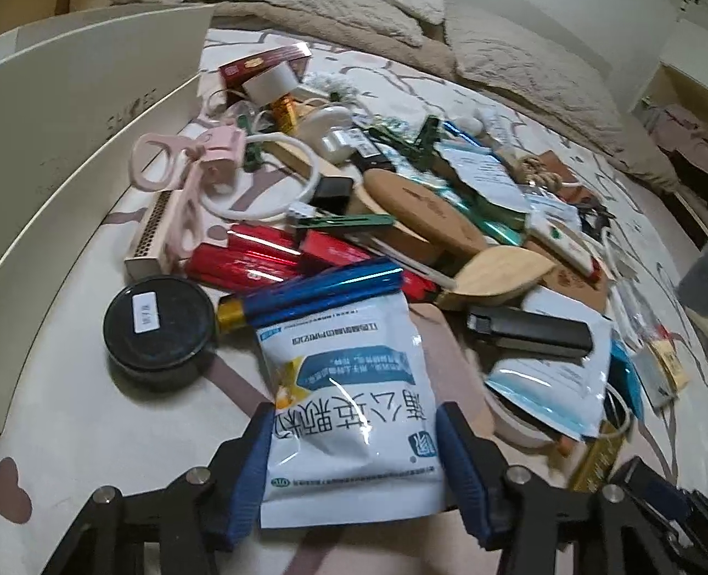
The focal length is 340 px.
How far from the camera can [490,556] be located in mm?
98

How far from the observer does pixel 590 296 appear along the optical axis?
0.726 feet

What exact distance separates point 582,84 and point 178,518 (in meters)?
1.272

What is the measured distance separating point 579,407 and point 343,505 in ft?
0.423

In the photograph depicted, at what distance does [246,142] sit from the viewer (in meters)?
0.224

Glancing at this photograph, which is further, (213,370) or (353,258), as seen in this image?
(353,258)

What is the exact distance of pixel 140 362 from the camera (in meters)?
0.102

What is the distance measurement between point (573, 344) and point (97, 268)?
0.255 metres

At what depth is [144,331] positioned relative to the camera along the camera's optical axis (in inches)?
4.38

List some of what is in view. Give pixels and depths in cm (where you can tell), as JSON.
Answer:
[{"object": "white pouch", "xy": [345, 387], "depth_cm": 10.5}, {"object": "white container", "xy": [46, 167]}]

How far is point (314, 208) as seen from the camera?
0.188 m

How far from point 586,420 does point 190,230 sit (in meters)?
0.229

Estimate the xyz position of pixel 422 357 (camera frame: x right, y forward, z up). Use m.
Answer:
(0.027, 0.127, -0.027)

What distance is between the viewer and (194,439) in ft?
0.344

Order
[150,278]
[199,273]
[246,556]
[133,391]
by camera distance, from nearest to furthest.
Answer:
[246,556], [133,391], [150,278], [199,273]

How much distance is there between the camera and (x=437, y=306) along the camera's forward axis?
0.174m

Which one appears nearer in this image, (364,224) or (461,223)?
(364,224)

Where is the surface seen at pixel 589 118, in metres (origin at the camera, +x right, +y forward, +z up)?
(0.723, 0.765, 0.552)
